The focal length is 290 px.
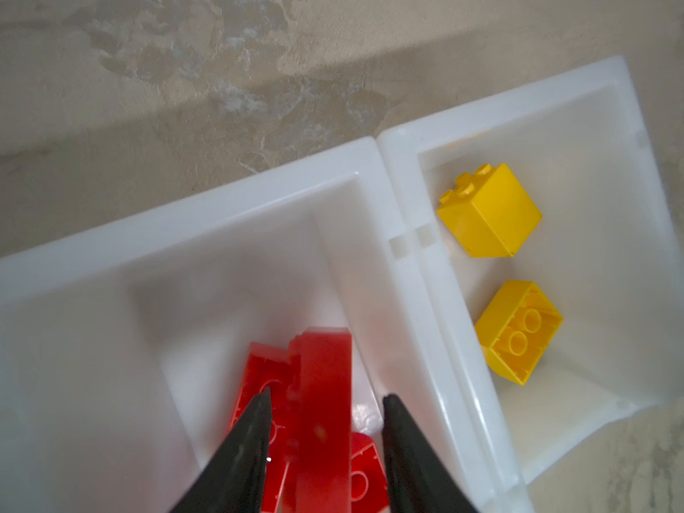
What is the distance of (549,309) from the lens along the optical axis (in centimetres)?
18.2

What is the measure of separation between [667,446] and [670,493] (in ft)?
0.105

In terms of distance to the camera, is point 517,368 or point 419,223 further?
point 517,368

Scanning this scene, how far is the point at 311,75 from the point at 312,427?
0.167 metres

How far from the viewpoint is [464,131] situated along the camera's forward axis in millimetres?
98

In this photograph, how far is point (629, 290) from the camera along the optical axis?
6.09 inches

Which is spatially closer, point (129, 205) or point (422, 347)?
point (422, 347)

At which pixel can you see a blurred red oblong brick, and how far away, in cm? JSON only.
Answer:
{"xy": [325, 422], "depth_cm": 10.1}

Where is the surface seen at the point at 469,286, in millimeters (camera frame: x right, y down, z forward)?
(80, 18, 187)

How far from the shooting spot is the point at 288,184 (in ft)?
0.274

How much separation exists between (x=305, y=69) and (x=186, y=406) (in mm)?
180

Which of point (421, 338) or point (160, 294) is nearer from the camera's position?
point (421, 338)

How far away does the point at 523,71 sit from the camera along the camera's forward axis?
0.671 ft

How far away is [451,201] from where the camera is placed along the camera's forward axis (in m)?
0.174

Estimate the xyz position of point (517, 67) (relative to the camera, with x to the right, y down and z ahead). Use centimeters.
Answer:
(12.2, -12.4, 20.3)

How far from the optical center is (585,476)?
21.4cm

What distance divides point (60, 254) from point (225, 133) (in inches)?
4.08

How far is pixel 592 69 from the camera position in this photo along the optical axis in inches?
4.50
